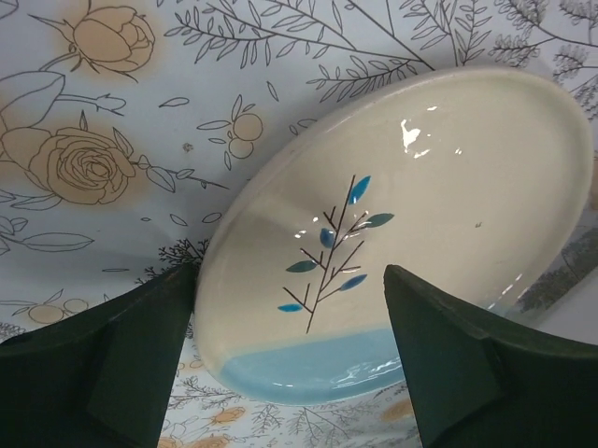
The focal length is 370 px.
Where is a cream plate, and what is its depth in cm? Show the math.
Location: (451, 176)
Opposite edges: (201, 354), (578, 107)
Size in the image = √((578 - 201)² + (354 - 107)²) = 451 px
Real size ≈ 19.5 cm
Distance = focal length × real size / size in the image = 370 × 19.5 / 451 = 16.0 cm
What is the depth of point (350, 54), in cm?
11.7
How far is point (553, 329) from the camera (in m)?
0.236
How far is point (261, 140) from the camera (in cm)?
12.5
